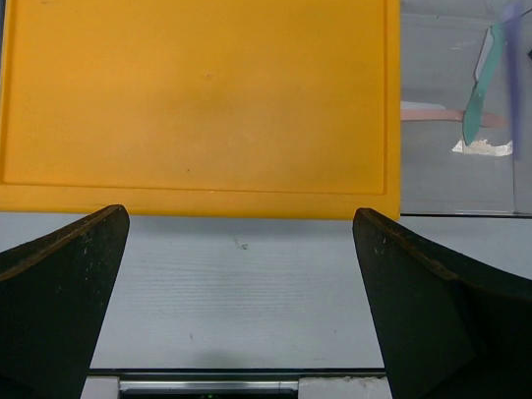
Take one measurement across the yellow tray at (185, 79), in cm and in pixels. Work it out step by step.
Real size: about 22.7 cm
Edges: (2, 70), (398, 82)
Size in the image = sqrt((398 - 2)^2 + (82 - 70)^2) = 396 px
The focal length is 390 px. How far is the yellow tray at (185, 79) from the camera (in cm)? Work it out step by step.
Distance from the camera = focal length * real size / size in the image = 390 * 22.7 / 396 = 22.4 cm
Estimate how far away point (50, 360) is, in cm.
9.4
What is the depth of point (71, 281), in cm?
10.4
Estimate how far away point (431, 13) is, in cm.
47.7
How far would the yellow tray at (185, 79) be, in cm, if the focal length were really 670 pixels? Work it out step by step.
Distance from the camera = focal length * real size / size in the image = 670 * 22.7 / 396 = 38.4 cm
